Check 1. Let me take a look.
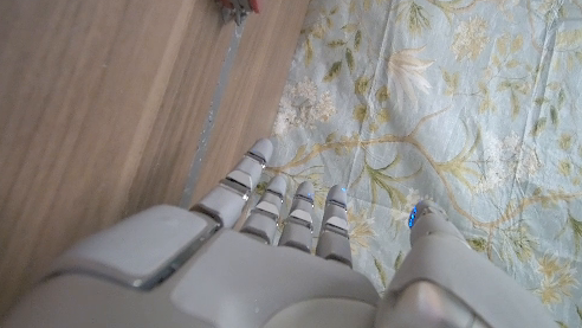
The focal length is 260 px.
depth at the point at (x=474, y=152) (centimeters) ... 48.1
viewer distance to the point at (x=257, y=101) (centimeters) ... 37.6
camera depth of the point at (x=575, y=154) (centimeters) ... 47.4
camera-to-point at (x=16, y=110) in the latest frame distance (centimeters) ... 10.3
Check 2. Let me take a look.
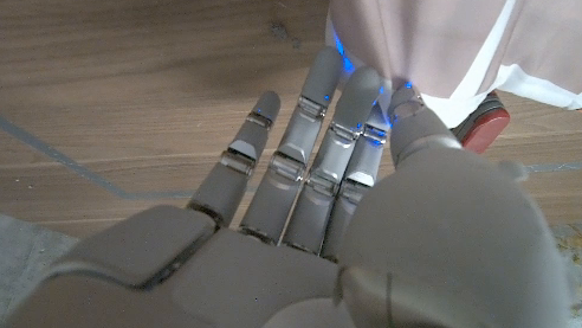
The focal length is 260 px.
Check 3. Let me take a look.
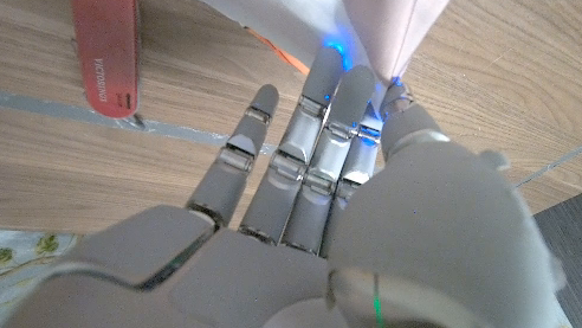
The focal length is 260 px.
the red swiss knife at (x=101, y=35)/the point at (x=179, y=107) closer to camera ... red swiss knife at (x=101, y=35)
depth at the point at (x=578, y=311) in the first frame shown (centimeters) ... 44.8
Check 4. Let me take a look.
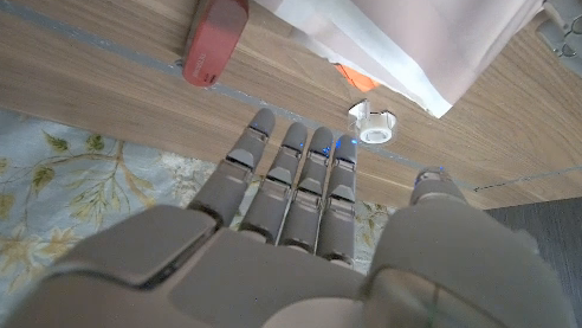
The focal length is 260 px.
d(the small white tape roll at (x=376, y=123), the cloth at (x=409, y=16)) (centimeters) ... 17.8
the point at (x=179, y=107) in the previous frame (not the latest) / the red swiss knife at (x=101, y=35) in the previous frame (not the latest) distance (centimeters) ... 8.8
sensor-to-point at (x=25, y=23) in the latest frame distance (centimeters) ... 28.0
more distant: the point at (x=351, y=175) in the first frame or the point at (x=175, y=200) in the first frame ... point at (x=351, y=175) in the first frame
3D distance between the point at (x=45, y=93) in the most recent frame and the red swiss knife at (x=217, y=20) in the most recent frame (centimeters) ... 32.3
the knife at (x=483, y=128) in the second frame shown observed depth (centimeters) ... 20.3
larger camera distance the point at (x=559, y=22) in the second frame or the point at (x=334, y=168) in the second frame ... point at (x=559, y=22) in the second frame
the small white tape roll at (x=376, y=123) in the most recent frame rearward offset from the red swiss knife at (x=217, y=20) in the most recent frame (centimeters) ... 12.8
